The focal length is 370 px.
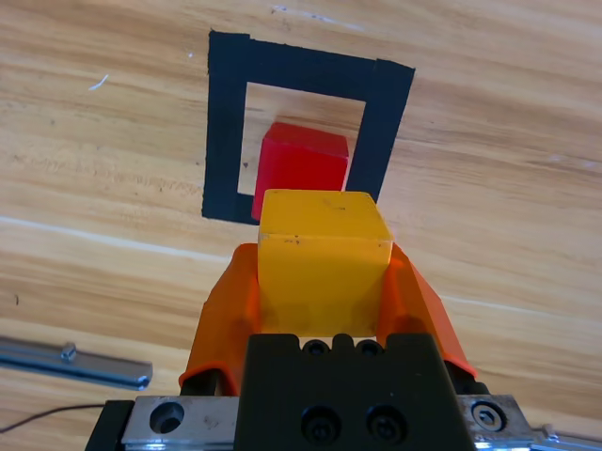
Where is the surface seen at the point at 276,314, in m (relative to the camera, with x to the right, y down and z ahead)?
(-0.009, 0.028, 0.127)

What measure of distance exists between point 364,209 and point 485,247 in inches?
5.15

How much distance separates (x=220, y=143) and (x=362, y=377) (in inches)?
6.46

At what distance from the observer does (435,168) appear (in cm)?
20.3

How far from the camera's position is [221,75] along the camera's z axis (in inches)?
7.42

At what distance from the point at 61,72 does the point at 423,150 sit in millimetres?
198

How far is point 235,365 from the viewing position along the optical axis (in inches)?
3.61

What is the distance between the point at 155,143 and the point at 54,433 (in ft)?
1.056

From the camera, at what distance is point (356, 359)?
0.252 ft

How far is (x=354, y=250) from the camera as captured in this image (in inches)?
4.58

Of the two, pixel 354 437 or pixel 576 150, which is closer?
pixel 354 437

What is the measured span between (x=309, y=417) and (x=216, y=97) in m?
0.171

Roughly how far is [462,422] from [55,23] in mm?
237

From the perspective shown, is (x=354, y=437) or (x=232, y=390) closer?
(x=354, y=437)

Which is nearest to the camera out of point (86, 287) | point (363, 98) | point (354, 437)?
point (354, 437)

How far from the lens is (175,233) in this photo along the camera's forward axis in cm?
23.5

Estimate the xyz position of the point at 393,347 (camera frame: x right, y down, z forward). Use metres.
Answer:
(0.020, 0.025, 0.080)

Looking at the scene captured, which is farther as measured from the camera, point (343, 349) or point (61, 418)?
point (61, 418)

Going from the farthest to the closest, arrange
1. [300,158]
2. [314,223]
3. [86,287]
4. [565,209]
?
[86,287]
[565,209]
[300,158]
[314,223]

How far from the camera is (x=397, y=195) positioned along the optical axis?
0.697ft

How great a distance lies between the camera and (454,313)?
24.9 cm

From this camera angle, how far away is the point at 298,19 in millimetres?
174

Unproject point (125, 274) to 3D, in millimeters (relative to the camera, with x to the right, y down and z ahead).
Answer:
(-121, 29, 254)
